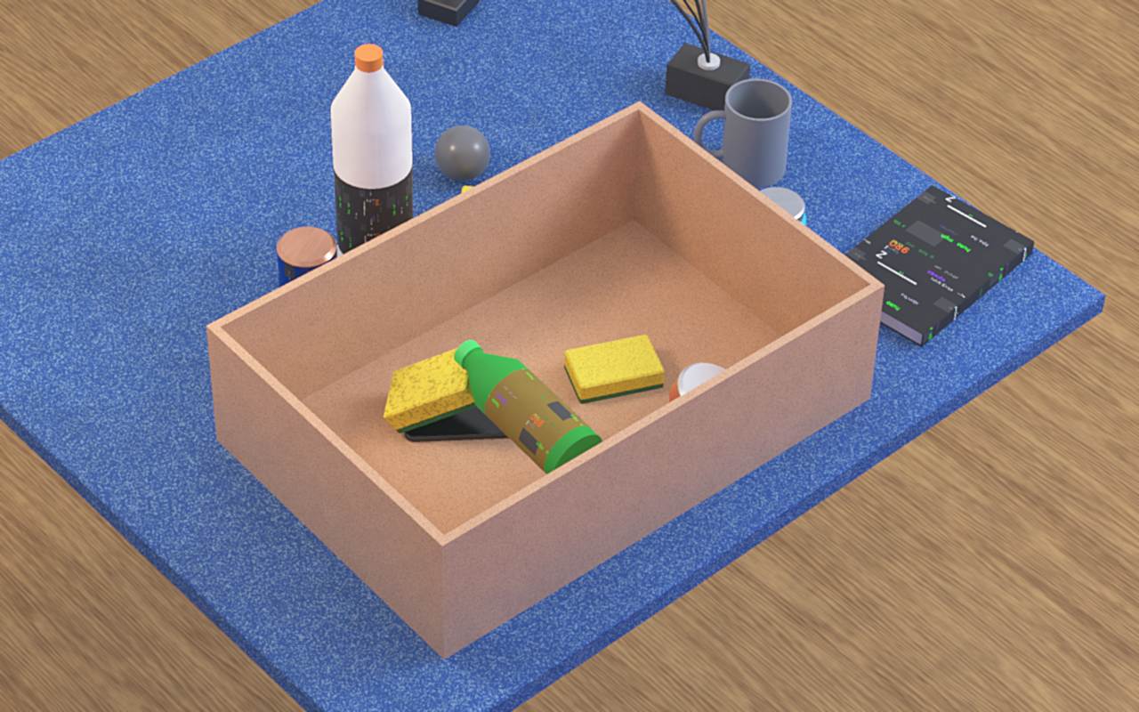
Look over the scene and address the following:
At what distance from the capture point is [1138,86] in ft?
16.84

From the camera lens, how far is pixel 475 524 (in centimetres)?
284.0

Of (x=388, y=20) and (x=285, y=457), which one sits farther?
(x=388, y=20)

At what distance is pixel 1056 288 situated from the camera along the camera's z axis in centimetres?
335.7

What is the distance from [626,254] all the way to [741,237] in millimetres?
177

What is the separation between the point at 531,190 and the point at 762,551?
3.938 feet

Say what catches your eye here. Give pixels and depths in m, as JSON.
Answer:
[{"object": "mug", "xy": [753, 131], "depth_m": 3.416}, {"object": "book", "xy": [937, 262], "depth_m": 3.357}]

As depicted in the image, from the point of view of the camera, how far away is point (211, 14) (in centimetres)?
523.1

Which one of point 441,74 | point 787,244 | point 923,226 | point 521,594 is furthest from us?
point 441,74

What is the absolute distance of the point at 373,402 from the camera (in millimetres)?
3196

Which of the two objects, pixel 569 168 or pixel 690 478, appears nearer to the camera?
pixel 690 478

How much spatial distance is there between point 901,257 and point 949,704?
0.97 metres

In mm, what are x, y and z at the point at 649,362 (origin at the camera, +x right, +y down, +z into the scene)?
(88, 7, 3212)

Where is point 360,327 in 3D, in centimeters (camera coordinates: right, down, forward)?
(-23.0, -3.2, 319.4)

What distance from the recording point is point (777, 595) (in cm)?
425.1

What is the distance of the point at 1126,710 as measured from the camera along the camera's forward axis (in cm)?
410.8

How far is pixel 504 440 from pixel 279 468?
0.847 ft

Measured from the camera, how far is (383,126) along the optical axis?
317.1cm
